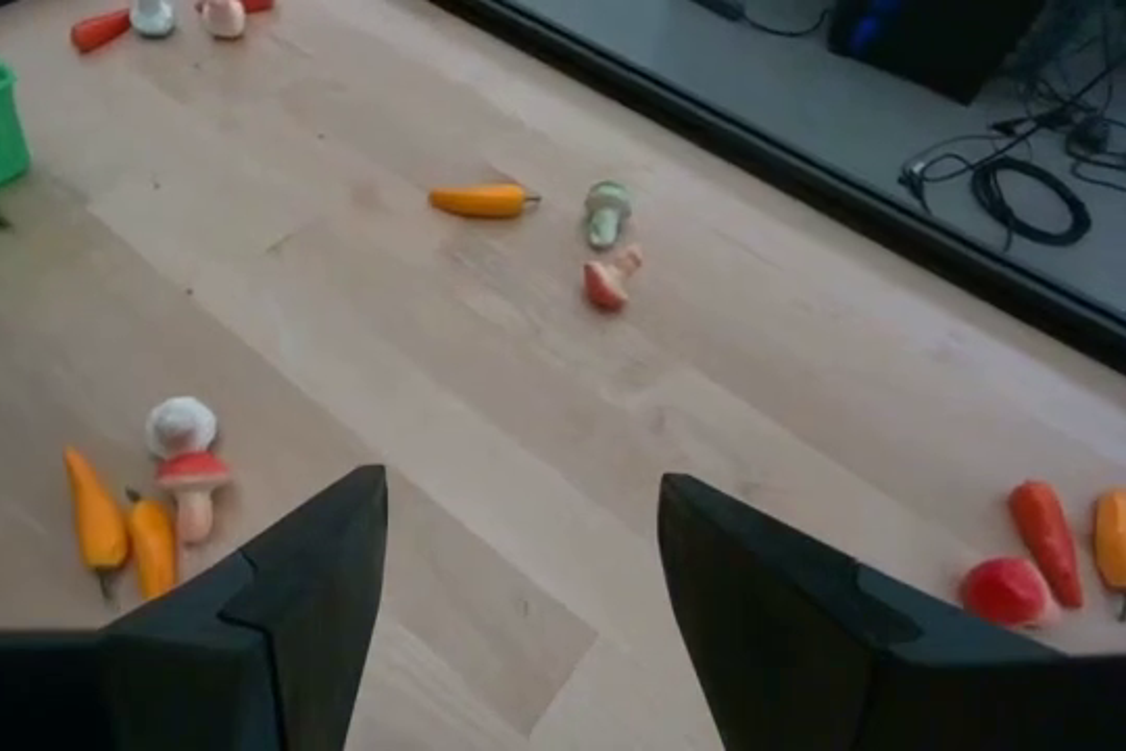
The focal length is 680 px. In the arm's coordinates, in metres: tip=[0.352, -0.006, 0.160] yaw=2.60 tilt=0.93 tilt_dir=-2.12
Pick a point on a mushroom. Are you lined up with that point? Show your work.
Mushroom: pixel (192, 476)
Where the gripper would land if it went straight down: (491, 677)
Offset right in the picture ≈ -0.118 m
Offset up in the picture ≈ 0.068 m
Picture right, in the arm's axes = (cos(yaw), sin(yaw)) = (cos(2.60), sin(2.60)) = (-0.857, 0.516)
Picture up, in the arm's axes = (-sin(yaw), cos(yaw)) = (-0.516, -0.857)
Move = offset right * picture right + offset up * picture up = -0.118 * (-0.857, 0.516) + 0.068 * (-0.516, -0.857) = (0.066, -0.119) m
Target = tip + move = (0.352, -0.006) + (0.066, -0.119) = (0.418, -0.125) m
Distance to move = sqrt(0.066^2 + (-0.119)^2) = 0.136 m
Lined up (within 0.02 m)? 0.136 >= 0.02, so no
